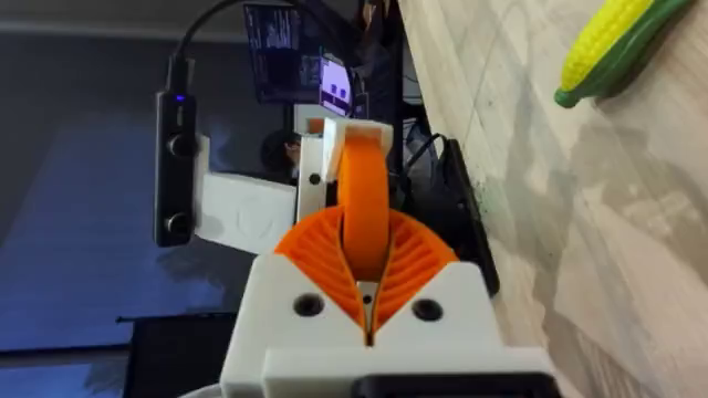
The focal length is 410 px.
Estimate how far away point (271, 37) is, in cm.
165.2
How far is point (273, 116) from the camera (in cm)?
238.4
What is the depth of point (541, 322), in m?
0.328
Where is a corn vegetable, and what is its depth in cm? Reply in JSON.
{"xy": [614, 50], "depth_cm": 22.0}
